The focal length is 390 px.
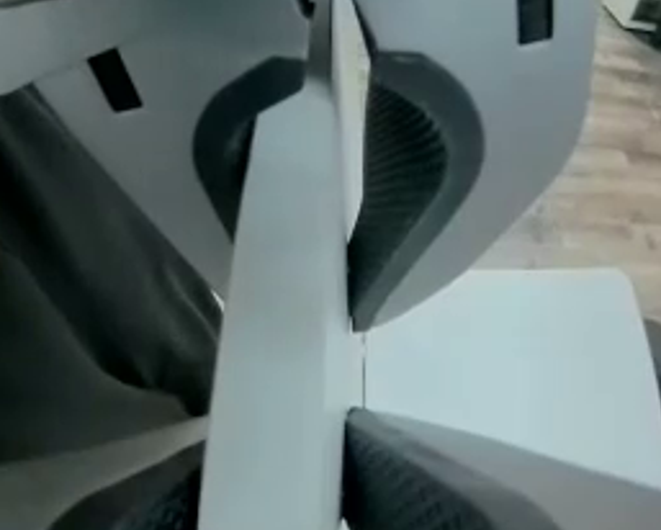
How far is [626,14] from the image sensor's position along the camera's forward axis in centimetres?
140.2

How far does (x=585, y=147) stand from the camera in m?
1.144

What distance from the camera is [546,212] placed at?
1.046 m

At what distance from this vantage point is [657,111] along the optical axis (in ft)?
3.988

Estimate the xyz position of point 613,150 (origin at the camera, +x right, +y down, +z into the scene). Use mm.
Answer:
(971, -370, 1138)

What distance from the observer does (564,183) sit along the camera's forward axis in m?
1.085

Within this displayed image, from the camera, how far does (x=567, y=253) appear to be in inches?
38.72

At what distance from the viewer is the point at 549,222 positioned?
40.54 inches

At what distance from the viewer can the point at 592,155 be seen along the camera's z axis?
113.0cm

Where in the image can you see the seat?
[513,361]
